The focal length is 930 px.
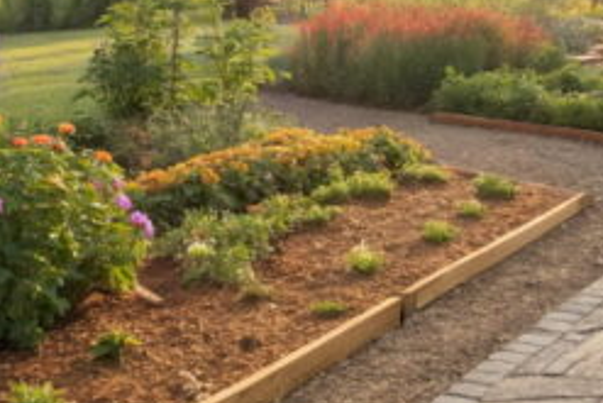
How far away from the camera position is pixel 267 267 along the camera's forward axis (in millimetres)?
5067

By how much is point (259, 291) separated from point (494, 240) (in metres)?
1.65

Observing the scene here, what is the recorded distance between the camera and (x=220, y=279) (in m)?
4.73

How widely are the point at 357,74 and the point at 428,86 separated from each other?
835 mm

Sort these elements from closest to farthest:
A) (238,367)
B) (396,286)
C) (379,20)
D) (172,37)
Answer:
(238,367) → (396,286) → (172,37) → (379,20)

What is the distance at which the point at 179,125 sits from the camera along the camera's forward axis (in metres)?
7.35

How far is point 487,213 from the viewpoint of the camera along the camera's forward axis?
6061 mm

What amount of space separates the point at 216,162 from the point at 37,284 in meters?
2.25

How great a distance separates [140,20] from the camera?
7532 millimetres

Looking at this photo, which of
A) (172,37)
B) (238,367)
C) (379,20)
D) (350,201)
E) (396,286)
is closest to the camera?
(238,367)

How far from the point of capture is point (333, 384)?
3.99 metres

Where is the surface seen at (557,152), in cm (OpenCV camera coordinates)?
(230, -44, 823)

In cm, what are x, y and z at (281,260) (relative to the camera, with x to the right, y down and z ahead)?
(-10, 31, 515)

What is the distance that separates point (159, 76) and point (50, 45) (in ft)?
31.7

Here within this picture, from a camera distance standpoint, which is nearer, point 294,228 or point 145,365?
point 145,365

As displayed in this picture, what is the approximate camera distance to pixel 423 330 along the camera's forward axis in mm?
4527

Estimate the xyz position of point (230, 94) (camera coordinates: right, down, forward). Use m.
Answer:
(-0.59, -0.91, 7.80)

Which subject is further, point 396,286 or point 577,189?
point 577,189

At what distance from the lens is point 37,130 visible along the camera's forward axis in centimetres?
726

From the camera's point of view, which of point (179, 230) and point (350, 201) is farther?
point (350, 201)

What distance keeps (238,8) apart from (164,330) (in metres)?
14.8

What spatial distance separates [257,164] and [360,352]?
2128 mm

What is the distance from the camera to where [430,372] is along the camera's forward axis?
407 cm
